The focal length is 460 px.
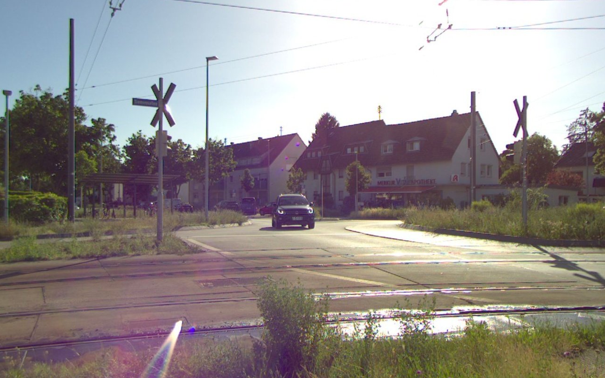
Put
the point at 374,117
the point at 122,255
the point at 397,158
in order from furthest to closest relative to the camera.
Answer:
the point at 374,117, the point at 397,158, the point at 122,255

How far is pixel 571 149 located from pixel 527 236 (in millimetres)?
71588

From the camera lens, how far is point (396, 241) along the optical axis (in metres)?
14.2

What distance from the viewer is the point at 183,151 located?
75244 millimetres

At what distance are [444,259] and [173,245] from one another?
672 cm

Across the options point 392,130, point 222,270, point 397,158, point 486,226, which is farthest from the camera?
point 392,130

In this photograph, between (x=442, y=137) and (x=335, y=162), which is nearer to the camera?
(x=442, y=137)

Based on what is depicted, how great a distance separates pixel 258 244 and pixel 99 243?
4.45 m

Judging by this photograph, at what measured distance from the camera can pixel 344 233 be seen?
53.6 ft

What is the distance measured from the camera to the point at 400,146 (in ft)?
180

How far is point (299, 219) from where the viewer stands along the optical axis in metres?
22.1

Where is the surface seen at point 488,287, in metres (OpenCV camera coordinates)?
(2.96, 1.52, 7.66)

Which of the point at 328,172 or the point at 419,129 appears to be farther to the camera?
the point at 328,172

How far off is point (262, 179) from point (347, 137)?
52.8 ft

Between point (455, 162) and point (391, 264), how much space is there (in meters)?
42.5

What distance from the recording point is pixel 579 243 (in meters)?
14.3

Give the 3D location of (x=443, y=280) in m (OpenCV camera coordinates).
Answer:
(2.43, 1.53, 8.25)

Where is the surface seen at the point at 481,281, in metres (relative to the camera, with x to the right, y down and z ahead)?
(3.04, 1.53, 8.19)

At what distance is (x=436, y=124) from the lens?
54050 millimetres

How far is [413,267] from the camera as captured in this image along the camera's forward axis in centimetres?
959

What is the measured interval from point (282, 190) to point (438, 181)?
31585 millimetres

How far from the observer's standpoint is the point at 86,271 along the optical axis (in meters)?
8.40

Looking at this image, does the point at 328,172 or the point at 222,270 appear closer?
the point at 222,270
